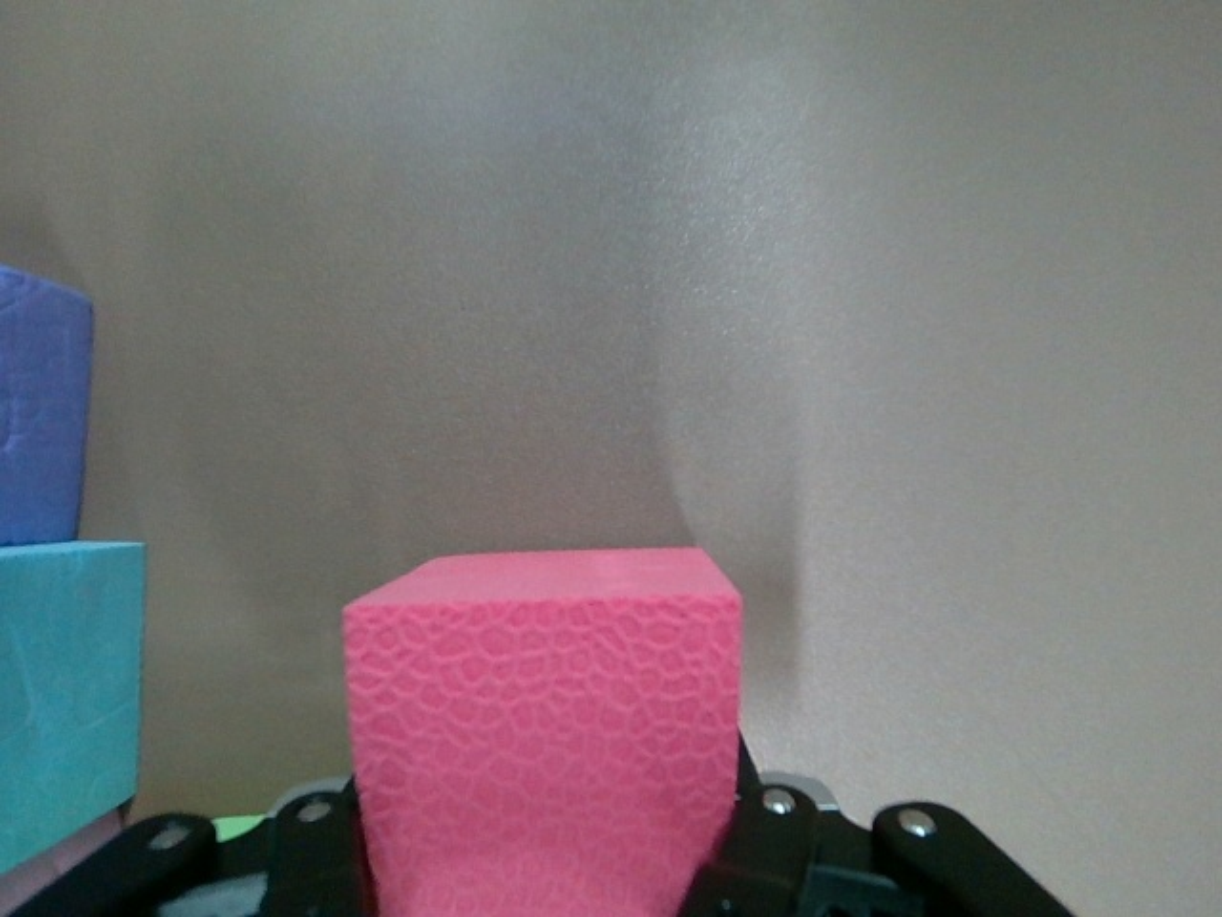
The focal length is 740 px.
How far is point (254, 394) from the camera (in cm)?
17.6
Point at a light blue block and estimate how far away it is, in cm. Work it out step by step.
Location: (73, 593)
Opposite edges: (72, 543), (72, 831)
Size in the image = 831 - 543 = 288 px
Real size ≈ 6.2 cm
Distance = focal length × real size / size in the image = 740 × 6.2 / 288 = 15.9 cm
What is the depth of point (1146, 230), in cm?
17.7
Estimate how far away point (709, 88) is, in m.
0.18
